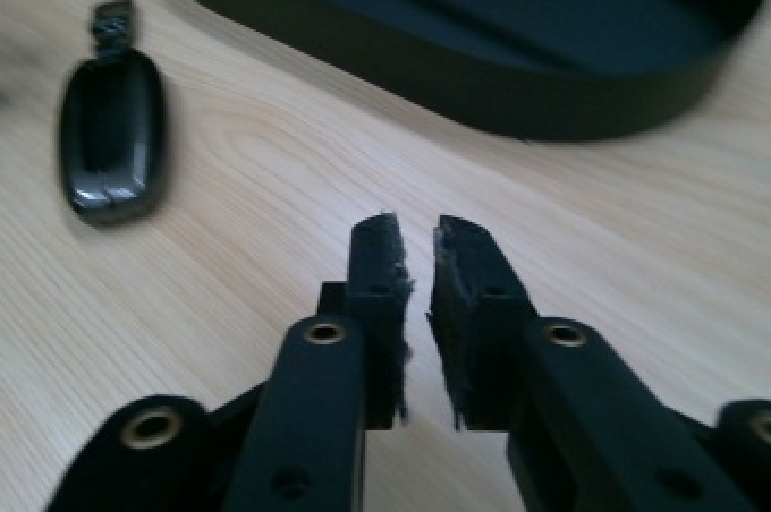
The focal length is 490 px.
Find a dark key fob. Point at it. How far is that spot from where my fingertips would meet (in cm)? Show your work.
Where the fingertips would meet: pixel (414, 268), depth ≈ 11.2 cm
Dark key fob: pixel (114, 107), depth ≈ 18.2 cm
Forward = object depth - fingertip depth = 18.2 - 11.2 = 7.0 cm
Right of the fingertips ≈ -10.6 cm
Down from the fingertips ≈ -5.6 cm
Total distance = √(forward² + right² + down²) = √(7.0² + (-10.6)² + (-5.6)²) = 13.9 cm
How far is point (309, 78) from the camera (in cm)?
21.0
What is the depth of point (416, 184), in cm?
17.1
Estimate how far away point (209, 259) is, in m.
0.156
